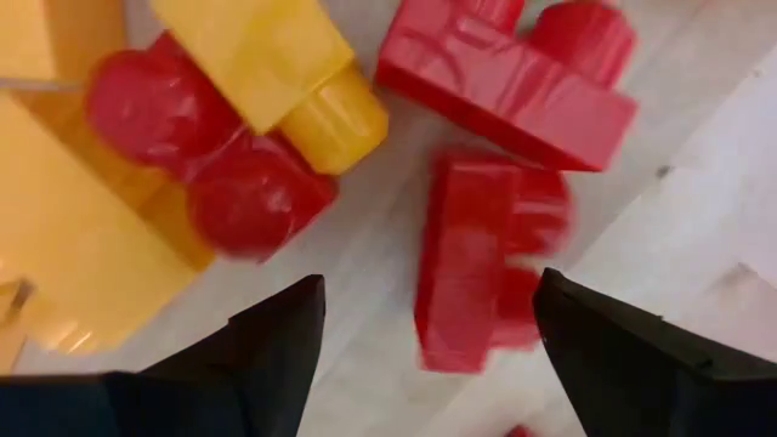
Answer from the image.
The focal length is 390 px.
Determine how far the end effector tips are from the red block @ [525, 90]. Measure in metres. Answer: 0.056
